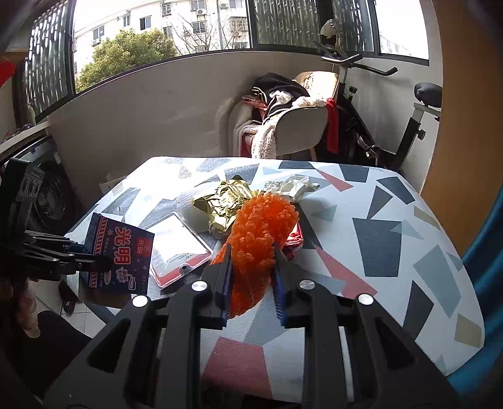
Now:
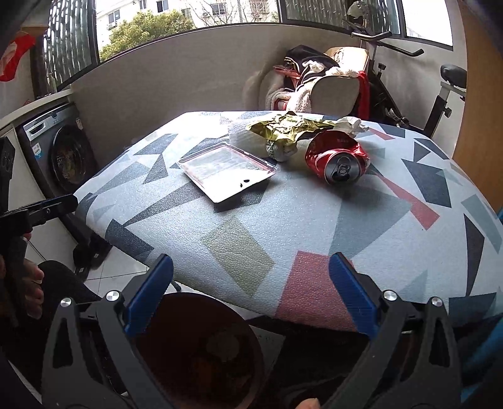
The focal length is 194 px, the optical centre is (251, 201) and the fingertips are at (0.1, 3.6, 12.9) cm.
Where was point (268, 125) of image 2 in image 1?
[209, 201]
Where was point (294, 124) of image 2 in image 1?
[230, 204]
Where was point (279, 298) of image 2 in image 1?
[204, 369]
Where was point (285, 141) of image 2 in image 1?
[219, 226]
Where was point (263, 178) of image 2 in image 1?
[199, 265]
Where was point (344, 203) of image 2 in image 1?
[269, 289]
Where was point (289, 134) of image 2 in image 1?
[224, 217]
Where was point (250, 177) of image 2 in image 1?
[187, 263]
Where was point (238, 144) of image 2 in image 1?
[184, 217]
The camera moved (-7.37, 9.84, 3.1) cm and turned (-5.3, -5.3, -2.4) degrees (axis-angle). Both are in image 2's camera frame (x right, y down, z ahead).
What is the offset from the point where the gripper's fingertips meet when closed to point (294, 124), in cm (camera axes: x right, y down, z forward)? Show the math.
In image 1: (230, 204)
Lens distortion: too large to triangulate
Depth by eye ~ 29.0 cm
Right of the camera ~ 6.9 cm
Down from the camera ~ -12.5 cm
Offset = (right, down, depth) - fingertips = (6.9, -12.5, 29.0) - (0.1, 3.6, 12.9) = (6.8, -16.1, 16.1) cm
Would the fingertips close on that exact spot? no
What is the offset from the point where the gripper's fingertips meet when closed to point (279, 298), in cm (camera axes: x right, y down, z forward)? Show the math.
In image 1: (204, 369)
Lens distortion: too large to triangulate
Depth by eye ~ 15.2 cm
Right of the camera ~ 2.4 cm
Down from the camera ~ 8.4 cm
Offset = (right, down, depth) - fingertips = (2.4, 8.4, 15.2) - (0.1, 3.6, 12.9) = (2.3, 4.8, 2.3) cm
Would the fingertips close on that exact spot? no
